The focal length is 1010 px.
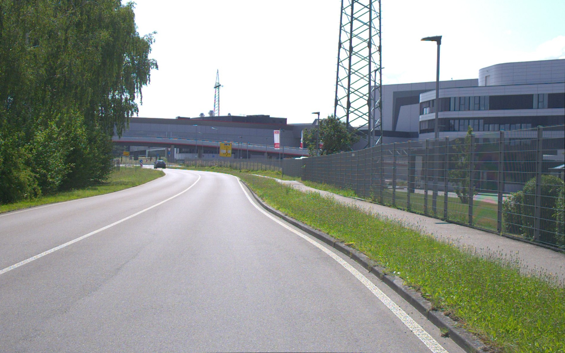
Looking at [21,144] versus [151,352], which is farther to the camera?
[21,144]

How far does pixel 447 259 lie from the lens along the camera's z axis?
13.7 m

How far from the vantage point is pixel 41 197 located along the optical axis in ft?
116

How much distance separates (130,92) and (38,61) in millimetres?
26584

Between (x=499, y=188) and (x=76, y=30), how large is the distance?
1226 inches

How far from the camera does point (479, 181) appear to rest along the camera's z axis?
23113 mm

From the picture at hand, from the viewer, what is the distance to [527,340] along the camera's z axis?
767cm

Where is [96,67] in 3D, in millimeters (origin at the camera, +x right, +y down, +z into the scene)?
(-8804, -5034, 48333)

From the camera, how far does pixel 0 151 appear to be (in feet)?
110

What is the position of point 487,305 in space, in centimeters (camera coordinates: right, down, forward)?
(188, 119, 914)

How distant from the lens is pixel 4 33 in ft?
95.6

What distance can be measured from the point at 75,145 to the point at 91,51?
14.7 feet

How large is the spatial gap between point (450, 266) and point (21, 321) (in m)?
5.47

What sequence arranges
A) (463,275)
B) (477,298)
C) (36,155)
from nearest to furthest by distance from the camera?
(477,298) → (463,275) → (36,155)

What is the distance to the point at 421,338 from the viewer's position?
8692 mm

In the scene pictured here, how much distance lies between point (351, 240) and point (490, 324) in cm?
905

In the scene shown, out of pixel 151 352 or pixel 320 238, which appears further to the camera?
pixel 320 238

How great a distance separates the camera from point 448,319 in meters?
9.27

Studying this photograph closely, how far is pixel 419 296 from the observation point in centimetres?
1081

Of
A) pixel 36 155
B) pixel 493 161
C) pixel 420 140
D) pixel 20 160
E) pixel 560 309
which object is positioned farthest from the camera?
pixel 36 155

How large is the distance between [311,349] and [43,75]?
34040 millimetres

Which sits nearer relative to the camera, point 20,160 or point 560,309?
point 560,309

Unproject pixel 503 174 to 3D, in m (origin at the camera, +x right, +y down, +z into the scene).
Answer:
(4.65, 0.04, 21.06)
